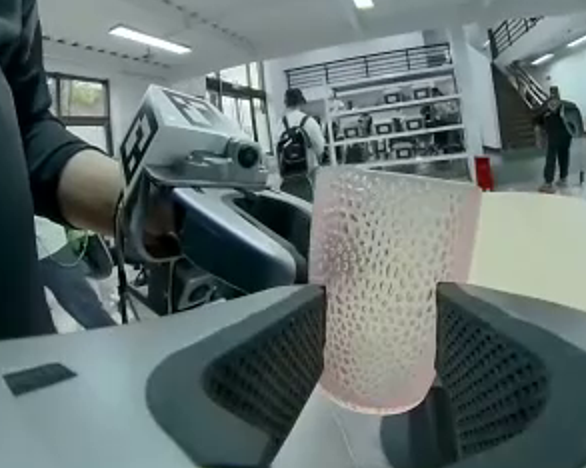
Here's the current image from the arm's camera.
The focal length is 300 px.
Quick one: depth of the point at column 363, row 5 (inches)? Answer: 106.9 in
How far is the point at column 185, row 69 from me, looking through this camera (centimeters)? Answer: 509.2 cm
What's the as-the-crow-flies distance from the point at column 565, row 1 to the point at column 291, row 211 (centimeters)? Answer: 565.1 cm
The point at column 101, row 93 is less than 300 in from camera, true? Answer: yep
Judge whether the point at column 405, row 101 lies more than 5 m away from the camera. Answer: nope
